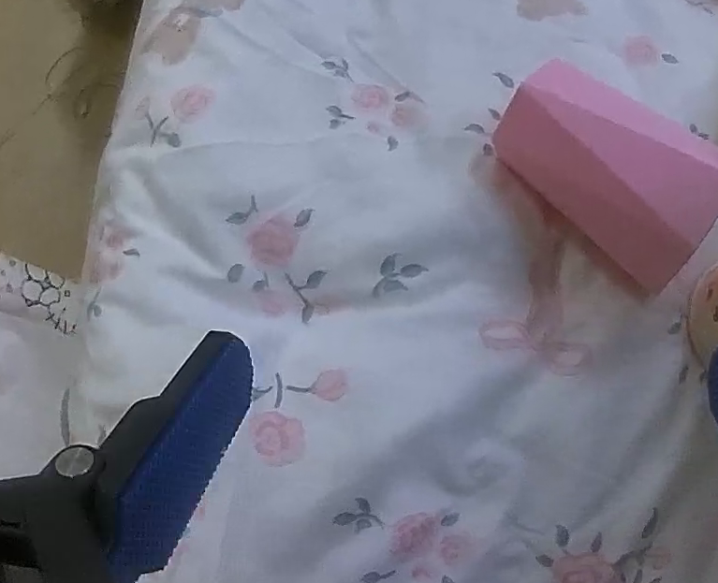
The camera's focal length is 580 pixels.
(1) The point at (417,344) further away than the floral bedsheet located at (399,29)?
Solution: no
(2) Find the real distance, not the image one, between the point at (436,149) and the floral bedsheet located at (399,29). Use inches.
Solution: approximately 2.9 in
(3) Tell me how far into the scene the point at (436,149) sits, measured from the camera. Use inches.
Solution: approximately 9.9 in
(4) Check which of the point at (520,326) and the point at (604,38) is farther from the camera.
Solution: the point at (604,38)
